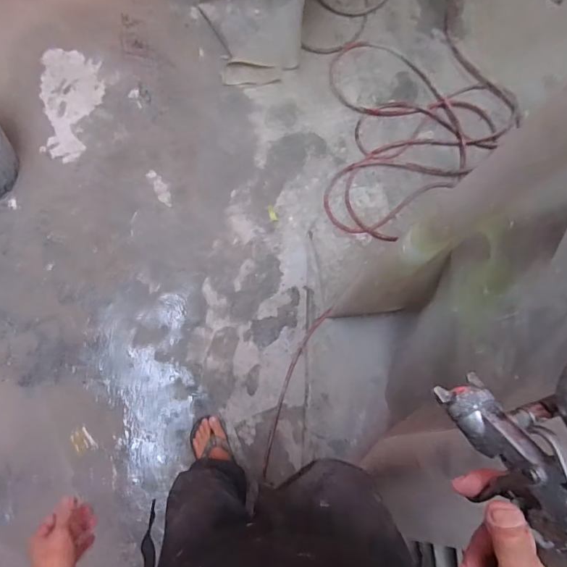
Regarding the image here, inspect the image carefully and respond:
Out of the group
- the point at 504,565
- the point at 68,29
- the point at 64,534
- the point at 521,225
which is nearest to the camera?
the point at 504,565

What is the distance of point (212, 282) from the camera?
137.1cm

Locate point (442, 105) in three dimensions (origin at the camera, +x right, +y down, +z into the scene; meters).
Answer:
(0.483, -0.548, 1.584)

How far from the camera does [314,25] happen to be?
160.1cm

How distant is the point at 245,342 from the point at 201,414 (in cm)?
26.3

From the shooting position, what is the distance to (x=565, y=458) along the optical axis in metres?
0.258

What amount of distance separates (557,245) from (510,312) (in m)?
0.120

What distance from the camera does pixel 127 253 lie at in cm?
132.8

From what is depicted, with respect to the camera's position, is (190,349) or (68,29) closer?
(190,349)

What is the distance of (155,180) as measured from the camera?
4.618ft

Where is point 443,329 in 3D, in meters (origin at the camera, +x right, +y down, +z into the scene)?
(0.320, 0.106, 0.958)

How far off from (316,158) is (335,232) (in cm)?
25.3

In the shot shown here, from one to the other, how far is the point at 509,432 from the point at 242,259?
116.4 cm

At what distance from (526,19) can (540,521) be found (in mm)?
1933

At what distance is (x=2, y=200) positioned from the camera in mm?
1298

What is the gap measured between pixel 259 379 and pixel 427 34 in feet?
4.150

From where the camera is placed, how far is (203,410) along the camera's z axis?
1265 millimetres

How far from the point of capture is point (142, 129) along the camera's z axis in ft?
4.695

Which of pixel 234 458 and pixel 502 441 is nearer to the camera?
pixel 502 441

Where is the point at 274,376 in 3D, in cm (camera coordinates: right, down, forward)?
(-3.7, 30.2, 133.7)

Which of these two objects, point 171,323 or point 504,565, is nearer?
point 504,565

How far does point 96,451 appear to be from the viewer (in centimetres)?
116.1

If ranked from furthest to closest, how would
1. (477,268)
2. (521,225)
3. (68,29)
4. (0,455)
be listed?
(68,29)
(0,455)
(477,268)
(521,225)
